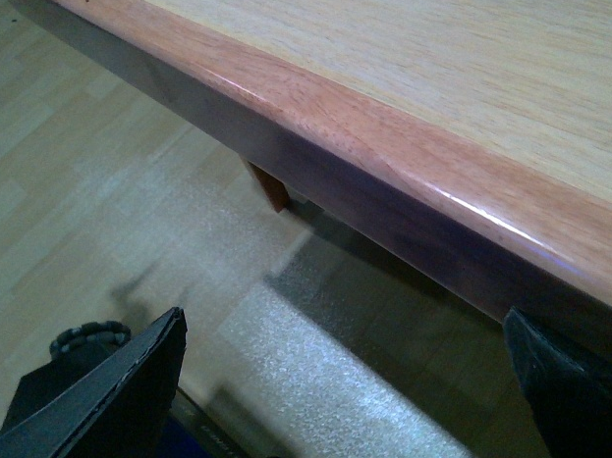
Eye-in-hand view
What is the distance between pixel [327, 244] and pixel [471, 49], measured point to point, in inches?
About 32.0 inches.
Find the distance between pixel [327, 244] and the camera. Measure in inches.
Somewhere near 37.0 inches.
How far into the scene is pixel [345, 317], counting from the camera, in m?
0.838 meters, roughly.
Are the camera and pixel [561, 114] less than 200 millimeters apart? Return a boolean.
True
